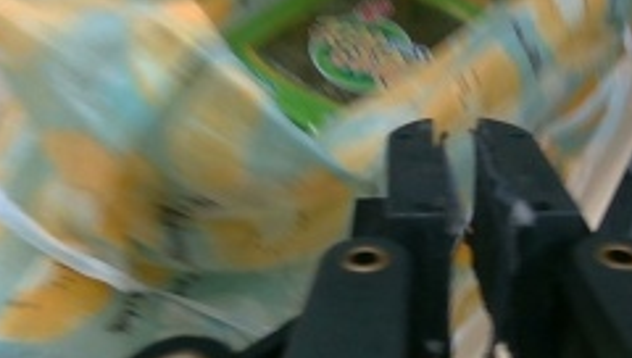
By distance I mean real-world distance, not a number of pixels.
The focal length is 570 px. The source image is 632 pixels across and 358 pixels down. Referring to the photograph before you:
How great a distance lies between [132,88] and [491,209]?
0.240 ft

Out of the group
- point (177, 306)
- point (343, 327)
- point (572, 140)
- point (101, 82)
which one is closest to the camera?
point (343, 327)

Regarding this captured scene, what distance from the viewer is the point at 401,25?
275 mm

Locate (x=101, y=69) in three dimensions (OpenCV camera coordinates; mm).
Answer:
(-41, -22, 117)

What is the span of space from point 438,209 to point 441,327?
0.017 metres

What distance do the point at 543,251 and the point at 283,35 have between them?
0.705 ft

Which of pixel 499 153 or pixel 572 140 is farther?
pixel 572 140

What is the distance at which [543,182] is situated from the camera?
0.268 ft

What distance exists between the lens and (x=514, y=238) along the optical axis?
0.246 feet

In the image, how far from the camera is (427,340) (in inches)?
3.18

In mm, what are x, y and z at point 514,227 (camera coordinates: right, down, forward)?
(27, 7, 75)

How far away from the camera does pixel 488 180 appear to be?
8.6 cm

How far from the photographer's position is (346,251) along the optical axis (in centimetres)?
7.5

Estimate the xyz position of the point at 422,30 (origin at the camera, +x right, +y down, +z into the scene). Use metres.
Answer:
(0.053, -0.074, 0.274)

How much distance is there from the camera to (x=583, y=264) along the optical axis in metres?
0.066

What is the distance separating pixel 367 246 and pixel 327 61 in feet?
0.638

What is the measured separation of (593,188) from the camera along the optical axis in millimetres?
247

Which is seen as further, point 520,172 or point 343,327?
point 520,172

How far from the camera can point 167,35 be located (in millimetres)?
115

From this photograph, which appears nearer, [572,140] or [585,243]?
[585,243]

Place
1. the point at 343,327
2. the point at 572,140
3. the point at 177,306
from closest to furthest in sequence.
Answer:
the point at 343,327, the point at 177,306, the point at 572,140
